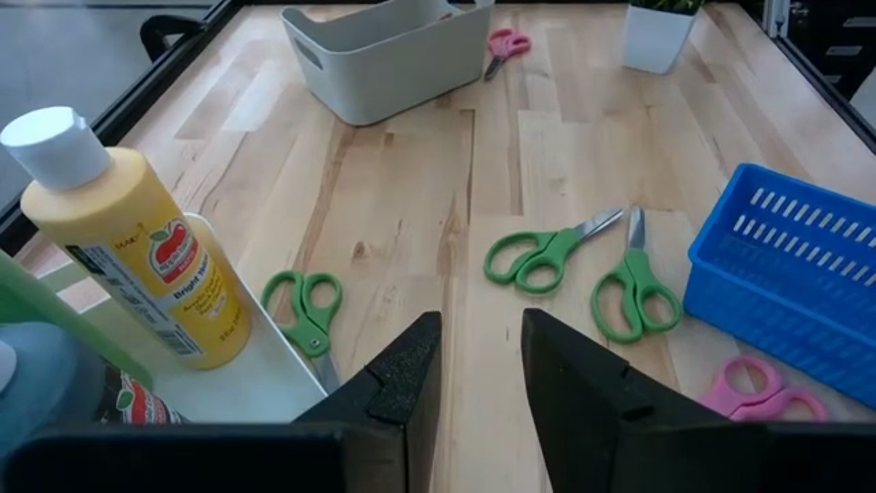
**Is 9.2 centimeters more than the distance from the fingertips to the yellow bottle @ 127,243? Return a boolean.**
false

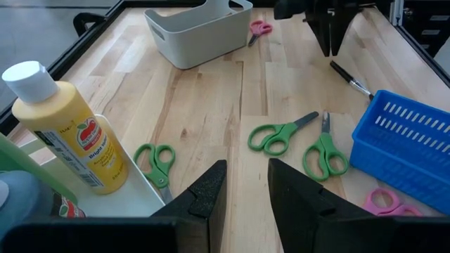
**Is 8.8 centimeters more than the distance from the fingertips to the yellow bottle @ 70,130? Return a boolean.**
false

